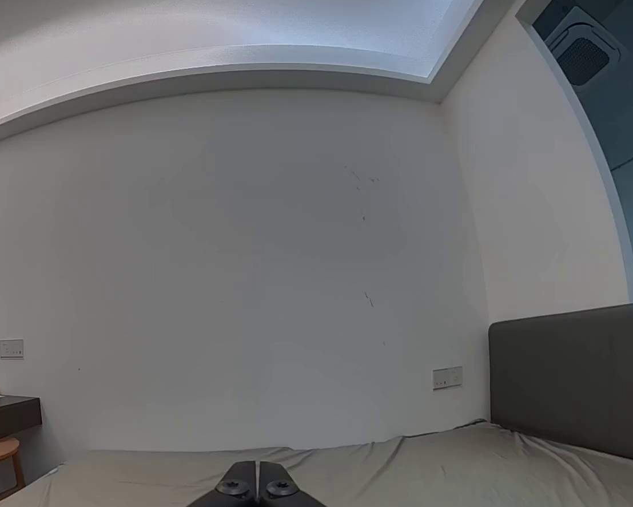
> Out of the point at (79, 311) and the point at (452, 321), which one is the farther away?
point at (452, 321)
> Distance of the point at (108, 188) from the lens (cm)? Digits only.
141
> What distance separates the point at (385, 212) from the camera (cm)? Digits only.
162
